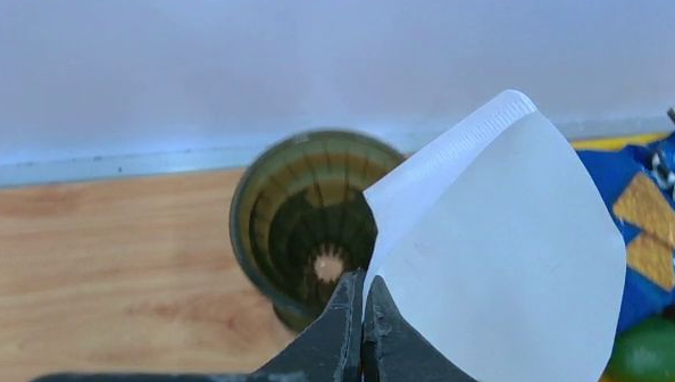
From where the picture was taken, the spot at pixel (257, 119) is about 486 mm away.
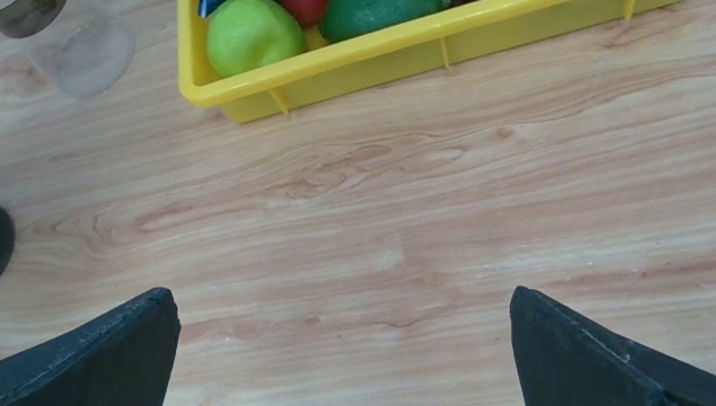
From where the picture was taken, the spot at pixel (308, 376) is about 362 mm away.
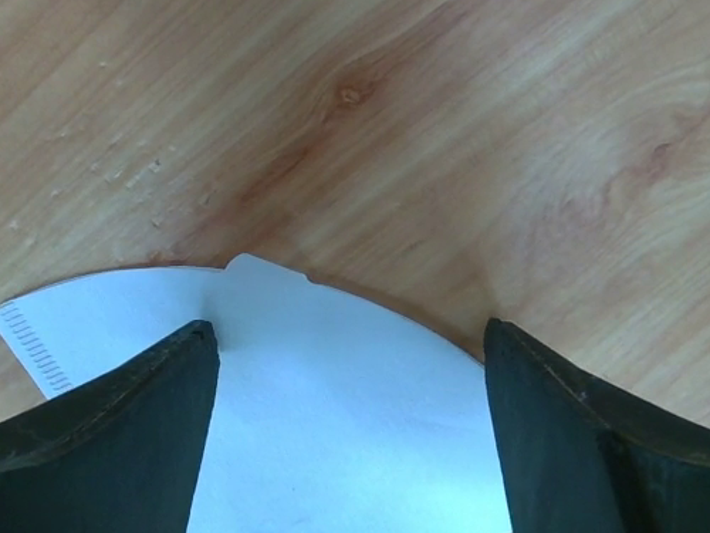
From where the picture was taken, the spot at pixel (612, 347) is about 154 mm away.
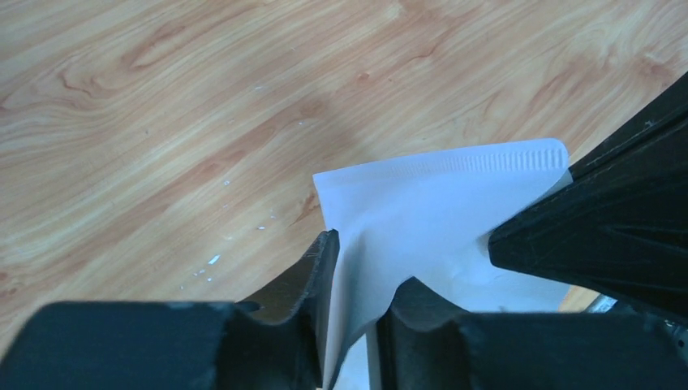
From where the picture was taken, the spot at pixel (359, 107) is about 274 mm away.
